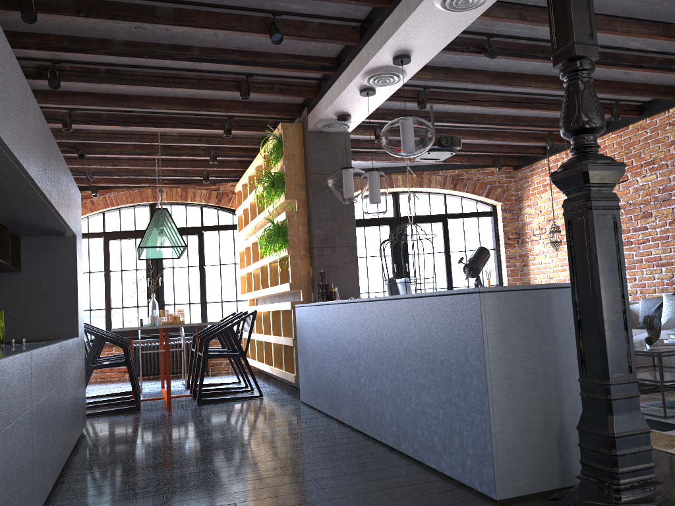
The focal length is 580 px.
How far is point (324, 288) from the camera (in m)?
5.04
